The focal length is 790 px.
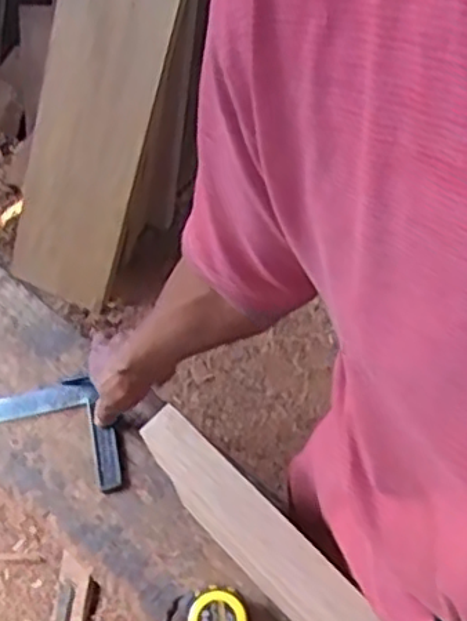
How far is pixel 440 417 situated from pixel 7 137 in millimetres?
1392

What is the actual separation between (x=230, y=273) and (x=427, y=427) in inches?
6.89

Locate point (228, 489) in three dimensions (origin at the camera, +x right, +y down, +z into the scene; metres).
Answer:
(-0.004, 0.135, 0.594)

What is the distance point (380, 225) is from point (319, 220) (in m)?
0.042

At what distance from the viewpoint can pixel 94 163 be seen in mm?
1251

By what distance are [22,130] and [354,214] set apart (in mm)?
1378

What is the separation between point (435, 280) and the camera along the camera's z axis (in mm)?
288

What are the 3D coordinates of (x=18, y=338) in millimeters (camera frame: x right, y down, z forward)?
(-242, 32, 884)

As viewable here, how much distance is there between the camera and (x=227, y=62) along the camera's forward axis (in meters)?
0.311

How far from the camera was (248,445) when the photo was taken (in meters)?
1.422

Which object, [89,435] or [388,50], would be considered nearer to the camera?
[388,50]

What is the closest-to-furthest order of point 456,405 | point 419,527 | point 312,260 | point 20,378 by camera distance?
point 456,405 < point 312,260 < point 419,527 < point 20,378

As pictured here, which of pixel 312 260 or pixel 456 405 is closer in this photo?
pixel 456 405

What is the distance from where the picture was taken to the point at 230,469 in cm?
60.5

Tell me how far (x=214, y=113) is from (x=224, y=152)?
0.021 meters

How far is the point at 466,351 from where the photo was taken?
298mm

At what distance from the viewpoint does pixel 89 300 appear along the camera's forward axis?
1.414 m

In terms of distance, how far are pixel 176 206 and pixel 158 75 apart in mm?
425

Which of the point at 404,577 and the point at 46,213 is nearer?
the point at 404,577

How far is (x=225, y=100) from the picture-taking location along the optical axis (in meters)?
0.336

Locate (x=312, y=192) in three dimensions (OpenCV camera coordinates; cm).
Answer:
(3.3, -4.8, 32.5)

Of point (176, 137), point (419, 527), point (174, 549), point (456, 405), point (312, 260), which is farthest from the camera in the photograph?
point (176, 137)

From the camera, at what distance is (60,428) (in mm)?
836
